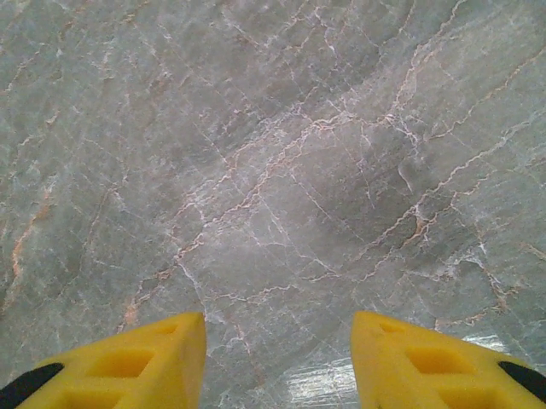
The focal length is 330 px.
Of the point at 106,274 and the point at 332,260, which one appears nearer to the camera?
the point at 332,260

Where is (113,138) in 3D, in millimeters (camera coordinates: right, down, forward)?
(-102, -39, 207)

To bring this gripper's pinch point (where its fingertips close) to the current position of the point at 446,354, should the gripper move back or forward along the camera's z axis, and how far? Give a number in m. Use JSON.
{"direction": "back", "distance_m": 0.024}

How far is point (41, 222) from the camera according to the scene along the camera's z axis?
0.243 m

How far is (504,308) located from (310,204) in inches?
3.92

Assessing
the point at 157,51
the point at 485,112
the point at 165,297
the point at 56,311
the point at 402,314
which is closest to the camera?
the point at 485,112

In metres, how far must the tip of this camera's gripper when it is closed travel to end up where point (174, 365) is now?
0.033

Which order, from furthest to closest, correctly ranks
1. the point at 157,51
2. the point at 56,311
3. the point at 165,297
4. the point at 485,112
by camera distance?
1. the point at 56,311
2. the point at 165,297
3. the point at 157,51
4. the point at 485,112

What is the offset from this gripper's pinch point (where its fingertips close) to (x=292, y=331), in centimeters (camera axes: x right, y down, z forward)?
(0.8, 3.8, 9.4)

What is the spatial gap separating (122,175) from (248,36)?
0.115 m

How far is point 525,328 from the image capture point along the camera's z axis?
0.147 metres

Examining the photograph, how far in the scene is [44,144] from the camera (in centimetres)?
22.8

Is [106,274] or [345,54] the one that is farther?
[106,274]

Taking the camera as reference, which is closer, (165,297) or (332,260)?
(332,260)

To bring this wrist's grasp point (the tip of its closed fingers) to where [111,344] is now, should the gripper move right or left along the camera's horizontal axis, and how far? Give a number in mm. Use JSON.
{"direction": "left", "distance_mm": 36}

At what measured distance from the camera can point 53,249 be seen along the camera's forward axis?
0.798 feet

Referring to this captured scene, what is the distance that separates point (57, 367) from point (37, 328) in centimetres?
26.3

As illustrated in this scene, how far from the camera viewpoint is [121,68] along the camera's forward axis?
0.641ft

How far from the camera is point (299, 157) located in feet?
0.553

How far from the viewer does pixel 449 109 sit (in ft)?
0.468

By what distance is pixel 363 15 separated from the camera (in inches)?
5.81

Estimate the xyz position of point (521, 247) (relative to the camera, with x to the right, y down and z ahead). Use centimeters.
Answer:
(10.6, 2.0, 14.2)

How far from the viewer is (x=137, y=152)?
202 millimetres

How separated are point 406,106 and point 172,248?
153 millimetres

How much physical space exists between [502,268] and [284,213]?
0.340 feet

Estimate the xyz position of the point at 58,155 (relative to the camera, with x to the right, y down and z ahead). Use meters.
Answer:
(-0.149, -0.032, 0.225)

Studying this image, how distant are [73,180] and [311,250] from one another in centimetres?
16.8
